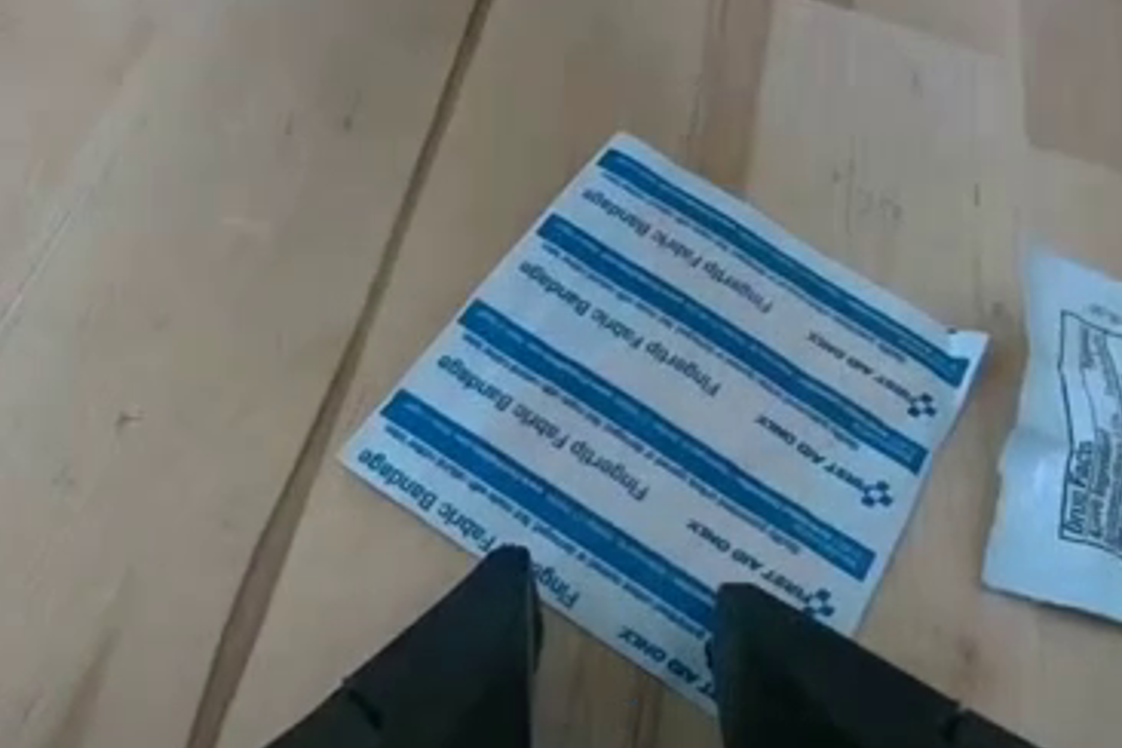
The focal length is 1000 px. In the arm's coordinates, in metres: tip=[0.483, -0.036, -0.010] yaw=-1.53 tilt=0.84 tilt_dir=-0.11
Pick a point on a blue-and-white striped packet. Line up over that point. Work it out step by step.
Blue-and-white striped packet: pixel (669, 427)
Where the gripper would land: (586, 661)
Gap right in the picture ~ 0.013 m
Gap up in the picture ~ 0.033 m
Picture right, in the arm's axes = (cos(yaw), sin(yaw)) = (cos(-1.53), sin(-1.53)) = (0.041, -0.999)
Picture up, in the arm's axes = (-sin(yaw), cos(yaw)) = (0.999, 0.041)
Move = gap right * picture right + gap up * picture up = 0.013 * (0.041, -0.999) + 0.033 * (0.999, 0.041) = (0.034, -0.012) m
New position = tip + move = (0.483, -0.036) + (0.034, -0.012) = (0.517, -0.048) m
Length of the move = sqrt(0.034**2 + (-0.012)**2) = 0.036 m
Already lined up (within 0.02 m)? 0.036 >= 0.02, so no
